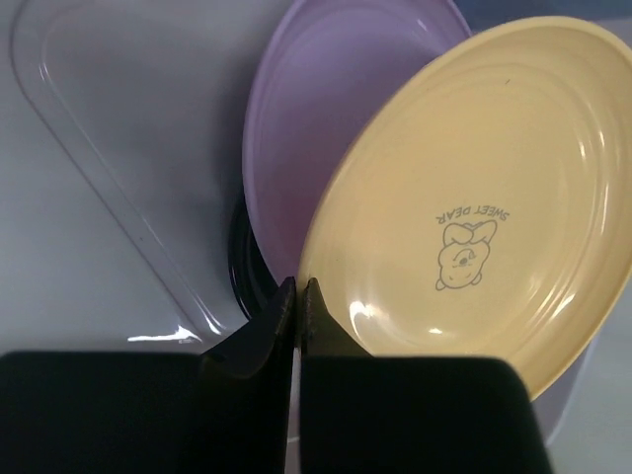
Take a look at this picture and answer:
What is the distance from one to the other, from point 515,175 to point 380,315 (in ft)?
0.294

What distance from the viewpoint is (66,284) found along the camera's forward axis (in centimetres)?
17.1

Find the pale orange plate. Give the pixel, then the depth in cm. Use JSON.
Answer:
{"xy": [474, 197], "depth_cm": 17.3}

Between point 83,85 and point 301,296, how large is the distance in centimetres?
12.4

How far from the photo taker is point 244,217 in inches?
8.04

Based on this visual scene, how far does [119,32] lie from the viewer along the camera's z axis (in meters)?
0.158

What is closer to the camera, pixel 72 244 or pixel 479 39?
pixel 479 39

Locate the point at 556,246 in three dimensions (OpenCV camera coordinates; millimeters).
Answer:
(131, 3, 210)

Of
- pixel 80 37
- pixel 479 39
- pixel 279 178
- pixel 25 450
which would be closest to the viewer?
pixel 25 450

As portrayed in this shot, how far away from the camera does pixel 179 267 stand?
0.201 meters

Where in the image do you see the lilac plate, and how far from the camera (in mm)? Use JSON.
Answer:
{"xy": [295, 148], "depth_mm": 214}

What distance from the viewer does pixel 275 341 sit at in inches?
3.38

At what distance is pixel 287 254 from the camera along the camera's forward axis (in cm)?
22.0

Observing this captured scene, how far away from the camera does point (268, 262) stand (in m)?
0.212

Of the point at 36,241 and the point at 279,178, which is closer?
the point at 36,241

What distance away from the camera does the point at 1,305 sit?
0.520 ft

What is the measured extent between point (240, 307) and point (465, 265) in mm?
124

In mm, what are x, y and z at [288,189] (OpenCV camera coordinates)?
(-15, -28, 215)

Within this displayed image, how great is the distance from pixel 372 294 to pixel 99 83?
5.74 inches
